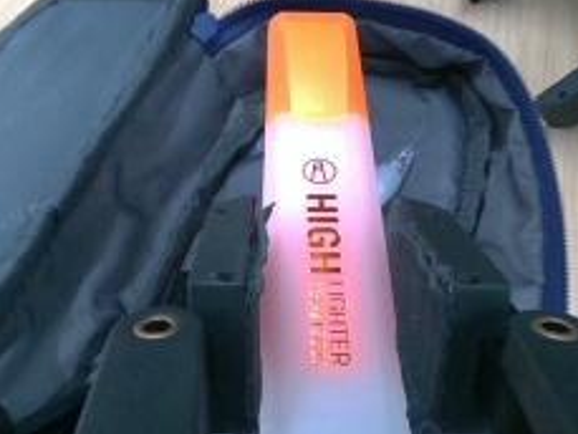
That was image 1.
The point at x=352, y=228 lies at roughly 4.3 in from the camera.
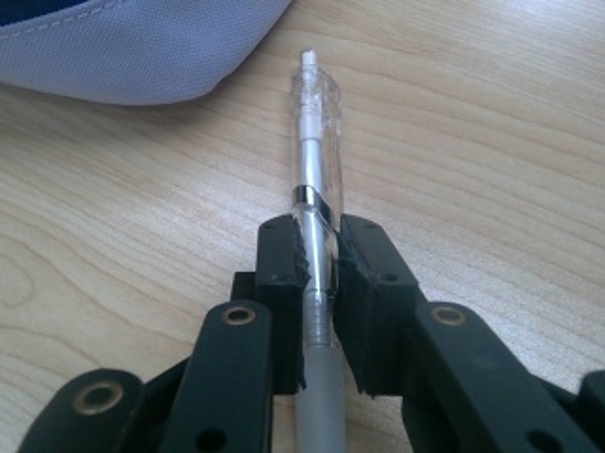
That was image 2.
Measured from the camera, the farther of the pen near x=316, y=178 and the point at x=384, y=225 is the point at x=384, y=225.
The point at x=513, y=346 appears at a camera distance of 4.2 in.
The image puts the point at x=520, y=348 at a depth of 4.2 in.
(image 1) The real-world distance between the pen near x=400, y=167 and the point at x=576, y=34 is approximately 5.1 in.
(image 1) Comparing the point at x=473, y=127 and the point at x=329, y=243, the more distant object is the point at x=473, y=127.
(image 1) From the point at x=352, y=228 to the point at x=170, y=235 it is 4.1 in.
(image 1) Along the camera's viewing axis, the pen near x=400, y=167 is 8.2 in out.
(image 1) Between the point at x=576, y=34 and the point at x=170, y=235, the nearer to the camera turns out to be the point at x=170, y=235.
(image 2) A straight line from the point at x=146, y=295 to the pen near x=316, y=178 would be 2.2 in long.
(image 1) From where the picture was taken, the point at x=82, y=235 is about 7.0 in away.
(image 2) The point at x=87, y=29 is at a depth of 3.8 in.
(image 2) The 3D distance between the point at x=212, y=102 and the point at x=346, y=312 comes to 3.5 in.
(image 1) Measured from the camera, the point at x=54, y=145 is 7.3 in away.
